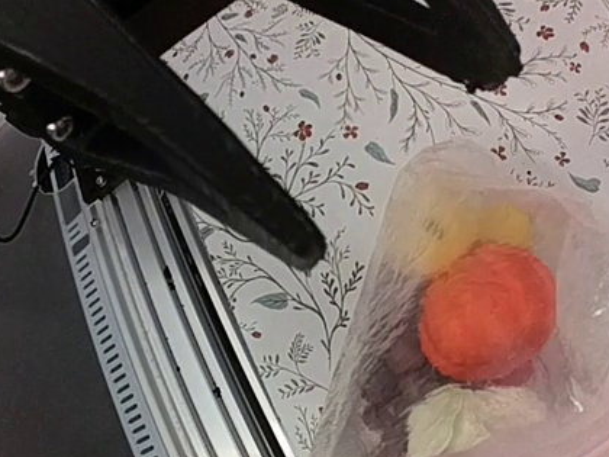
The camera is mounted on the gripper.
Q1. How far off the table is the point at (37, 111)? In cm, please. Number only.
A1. 32.9

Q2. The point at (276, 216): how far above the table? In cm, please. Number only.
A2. 32.4

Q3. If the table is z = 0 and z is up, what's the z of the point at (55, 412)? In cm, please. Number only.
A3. 0.0

